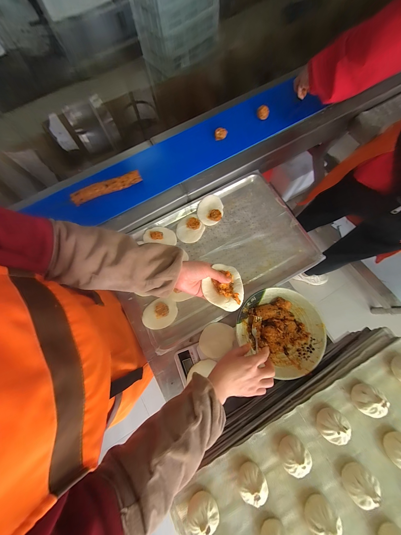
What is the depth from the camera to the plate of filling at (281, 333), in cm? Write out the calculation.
Edge pixels: (247, 300), (318, 365)
Actual span across the line of sight ≈ 26.4 cm
Apparent span = √((318 - 247)² + (365 - 300)²) = 96 px
Focal length ≈ 180 px
Depth = focal length · actual span / apparent span = 180 · 26.4 / 96 = 49.5 cm
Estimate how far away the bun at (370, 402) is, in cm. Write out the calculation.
Edge pixels: (351, 389), (387, 413)
Actual span across the line of sight ≈ 8.8 cm
Apparent span = √((387 - 351)² + (413 - 389)²) = 43 px
Depth = focal length · actual span / apparent span = 180 · 8.8 / 43 = 36.8 cm
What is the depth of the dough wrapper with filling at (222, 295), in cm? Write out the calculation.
Edge pixels: (223, 264), (223, 309)
Actual span across the line of sight ≈ 9.6 cm
Apparent span = 309 - 264 = 45 px
Depth = focal length · actual span / apparent span = 180 · 9.6 / 45 = 38.4 cm
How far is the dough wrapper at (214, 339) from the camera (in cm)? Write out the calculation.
Edge pixels: (216, 322), (216, 361)
Actual span across the line of sight ≈ 10.8 cm
Apparent span = 361 - 322 = 39 px
Depth = focal length · actual span / apparent span = 180 · 10.8 / 39 = 49.8 cm
